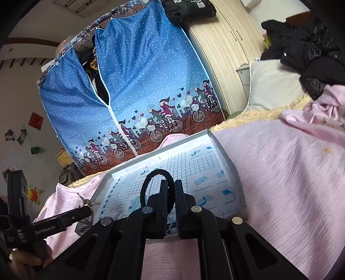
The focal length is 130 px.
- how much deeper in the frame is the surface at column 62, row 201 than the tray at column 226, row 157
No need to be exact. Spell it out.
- Twenty centimetres.
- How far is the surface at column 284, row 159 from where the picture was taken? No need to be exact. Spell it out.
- Fifteen centimetres.
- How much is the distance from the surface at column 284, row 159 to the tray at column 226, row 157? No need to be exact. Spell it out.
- Ten centimetres.
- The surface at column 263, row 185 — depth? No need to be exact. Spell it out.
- Fifteen centimetres.
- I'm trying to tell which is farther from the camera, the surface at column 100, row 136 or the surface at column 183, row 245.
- The surface at column 100, row 136.
